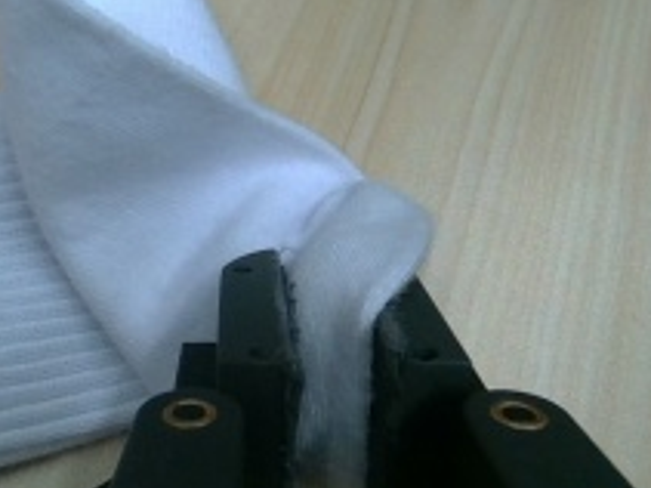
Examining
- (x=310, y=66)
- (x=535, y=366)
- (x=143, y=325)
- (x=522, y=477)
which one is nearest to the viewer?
(x=522, y=477)

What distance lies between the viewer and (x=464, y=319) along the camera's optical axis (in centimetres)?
13.8

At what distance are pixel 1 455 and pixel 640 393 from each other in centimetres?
12.1

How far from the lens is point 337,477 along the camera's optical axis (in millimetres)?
91

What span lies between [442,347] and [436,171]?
0.07 metres

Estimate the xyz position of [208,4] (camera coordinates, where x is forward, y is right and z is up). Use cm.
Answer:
(15.7, -2.8, 5.6)

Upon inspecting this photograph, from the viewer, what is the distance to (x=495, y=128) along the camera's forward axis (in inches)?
6.37

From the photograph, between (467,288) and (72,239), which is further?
(467,288)

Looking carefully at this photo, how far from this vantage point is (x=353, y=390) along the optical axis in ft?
0.30

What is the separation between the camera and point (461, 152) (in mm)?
156

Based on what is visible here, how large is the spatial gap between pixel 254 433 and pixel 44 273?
0.05 m

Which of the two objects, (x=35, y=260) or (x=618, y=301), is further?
(x=618, y=301)

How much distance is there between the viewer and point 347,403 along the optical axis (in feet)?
0.30

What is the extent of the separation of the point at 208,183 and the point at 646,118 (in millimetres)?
117

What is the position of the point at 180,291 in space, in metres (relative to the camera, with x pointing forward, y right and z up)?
(0.097, -0.021, -0.007)

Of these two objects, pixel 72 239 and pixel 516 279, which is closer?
pixel 72 239

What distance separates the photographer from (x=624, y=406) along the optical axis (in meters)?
0.14

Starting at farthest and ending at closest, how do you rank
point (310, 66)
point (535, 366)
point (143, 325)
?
point (310, 66) > point (535, 366) > point (143, 325)

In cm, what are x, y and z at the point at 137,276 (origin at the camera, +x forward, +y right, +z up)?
(9.8, -2.8, -0.5)

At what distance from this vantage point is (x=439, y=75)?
16.5 centimetres

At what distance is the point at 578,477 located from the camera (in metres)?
0.06

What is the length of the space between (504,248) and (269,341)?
81 mm

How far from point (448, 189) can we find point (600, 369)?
4.8cm
